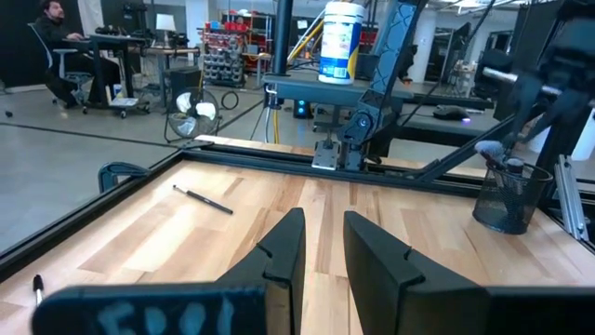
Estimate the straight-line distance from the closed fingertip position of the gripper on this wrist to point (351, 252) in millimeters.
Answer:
19

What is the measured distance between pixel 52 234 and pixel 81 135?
339.0cm

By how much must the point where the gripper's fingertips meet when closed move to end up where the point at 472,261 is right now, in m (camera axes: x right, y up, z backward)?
(0.225, -0.105, -0.298)

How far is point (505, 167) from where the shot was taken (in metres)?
0.463

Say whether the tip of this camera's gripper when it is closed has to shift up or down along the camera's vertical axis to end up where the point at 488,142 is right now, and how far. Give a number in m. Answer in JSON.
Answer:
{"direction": "up", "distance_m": 0.063}

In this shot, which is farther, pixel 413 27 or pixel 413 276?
pixel 413 27

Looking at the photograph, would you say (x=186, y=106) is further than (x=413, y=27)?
Yes

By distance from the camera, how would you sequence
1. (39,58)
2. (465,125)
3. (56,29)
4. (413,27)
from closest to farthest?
(413,27), (465,125), (56,29), (39,58)

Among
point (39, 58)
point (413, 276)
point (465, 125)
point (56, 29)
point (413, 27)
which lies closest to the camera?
point (413, 276)

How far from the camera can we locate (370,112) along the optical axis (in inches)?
21.86

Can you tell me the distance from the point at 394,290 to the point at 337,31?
87.4 cm

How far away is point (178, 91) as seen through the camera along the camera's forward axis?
3.481 metres

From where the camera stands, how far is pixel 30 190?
2.035 m

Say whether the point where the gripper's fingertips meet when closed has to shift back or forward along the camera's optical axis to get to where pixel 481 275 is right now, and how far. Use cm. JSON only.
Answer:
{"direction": "forward", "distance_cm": 27.1}

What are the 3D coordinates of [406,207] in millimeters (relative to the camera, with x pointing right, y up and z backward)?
(189, -67, -534)

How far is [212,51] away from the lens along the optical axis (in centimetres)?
462.2

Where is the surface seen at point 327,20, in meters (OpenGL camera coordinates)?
(0.077, 0.417, -0.839)

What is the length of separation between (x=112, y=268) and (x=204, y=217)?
0.140 meters

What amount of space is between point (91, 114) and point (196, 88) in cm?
156.1

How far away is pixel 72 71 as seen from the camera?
3.698m

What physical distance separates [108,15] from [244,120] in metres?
2.004

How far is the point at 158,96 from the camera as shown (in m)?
4.374

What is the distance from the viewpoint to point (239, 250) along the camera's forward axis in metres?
0.391

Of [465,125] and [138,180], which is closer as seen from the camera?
[138,180]

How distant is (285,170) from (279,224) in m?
0.540

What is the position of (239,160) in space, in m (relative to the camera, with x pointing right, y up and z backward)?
(-0.129, 0.021, -0.642)

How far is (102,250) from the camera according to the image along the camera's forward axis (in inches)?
14.50
